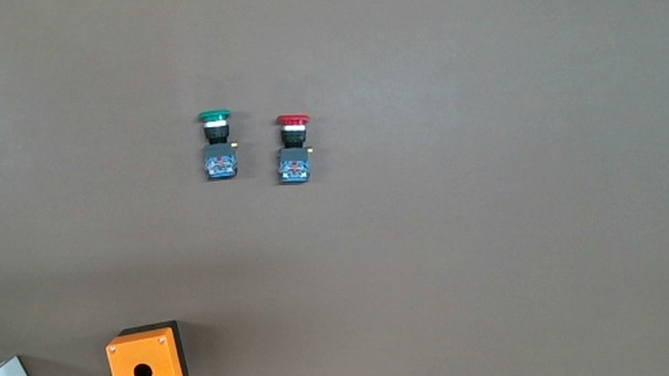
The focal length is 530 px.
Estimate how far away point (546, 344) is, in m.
0.657
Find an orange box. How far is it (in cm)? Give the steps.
Position in the image: (146, 356)
Endpoints: (111, 372), (183, 358)
Span in pixels = sqrt((183 - 111)^2 + (372 - 358)^2) = 73 px
Actual span: about 8.4 cm
Distance = focal length * actual span / span in pixels = 530 * 8.4 / 73 = 61.0 cm
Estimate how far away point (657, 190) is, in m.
0.632
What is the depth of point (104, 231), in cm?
65.0
